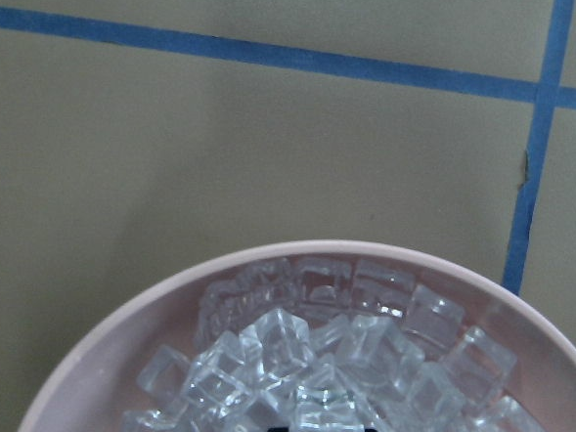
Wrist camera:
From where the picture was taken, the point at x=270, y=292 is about 179 mm away.
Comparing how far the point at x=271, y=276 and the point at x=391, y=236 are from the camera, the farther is the point at x=391, y=236.
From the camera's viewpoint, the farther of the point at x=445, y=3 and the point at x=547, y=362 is the point at x=445, y=3.
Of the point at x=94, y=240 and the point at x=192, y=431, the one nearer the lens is the point at x=192, y=431.
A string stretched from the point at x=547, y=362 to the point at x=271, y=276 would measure 99 mm.
